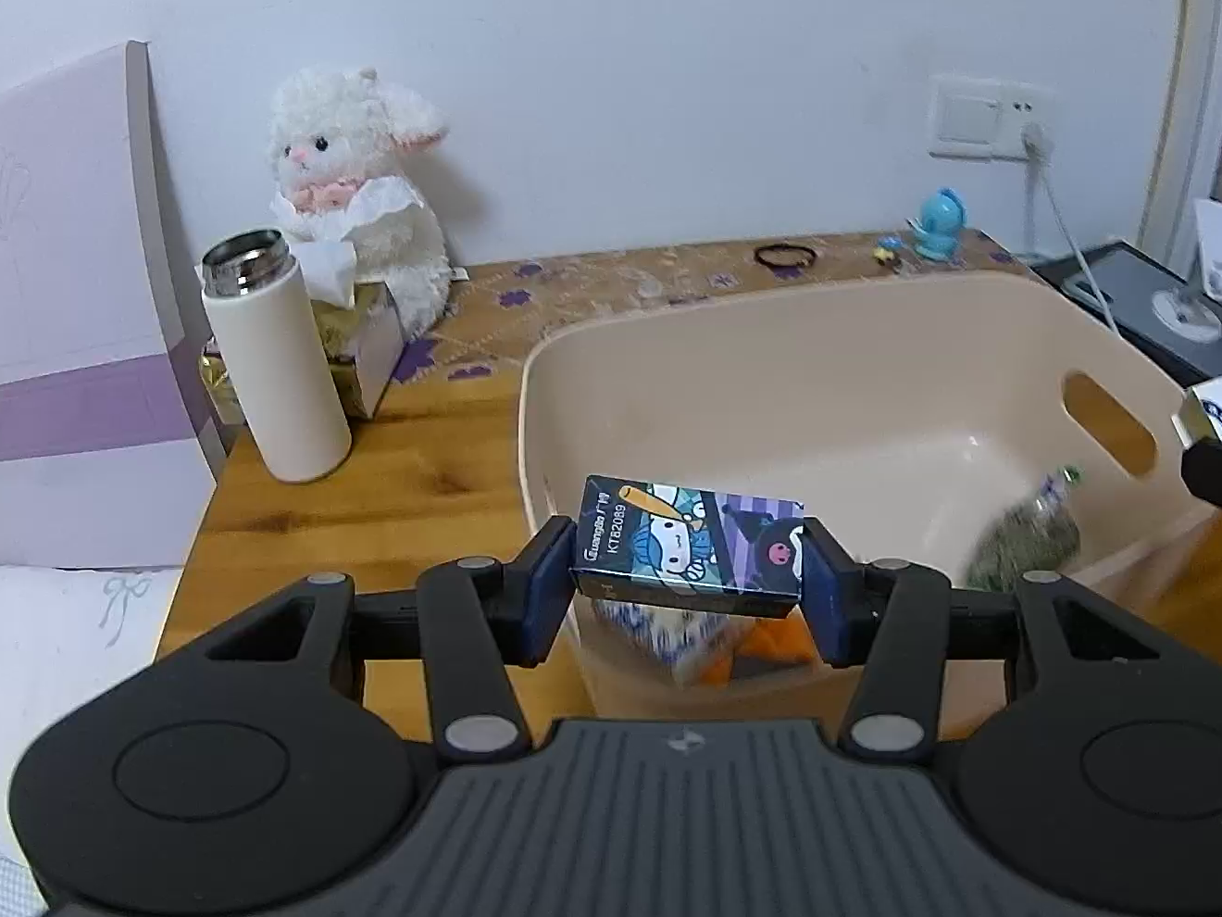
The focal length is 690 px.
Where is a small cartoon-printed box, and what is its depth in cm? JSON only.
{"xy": [651, 541], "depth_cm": 13.4}
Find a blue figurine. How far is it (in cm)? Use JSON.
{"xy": [944, 215], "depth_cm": 63.7}
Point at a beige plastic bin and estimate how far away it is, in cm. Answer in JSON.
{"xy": [904, 408], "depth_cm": 39.8}
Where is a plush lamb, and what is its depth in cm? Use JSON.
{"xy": [348, 207], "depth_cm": 47.7}
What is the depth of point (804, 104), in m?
0.63
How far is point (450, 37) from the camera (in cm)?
52.6
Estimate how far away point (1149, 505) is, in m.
0.29
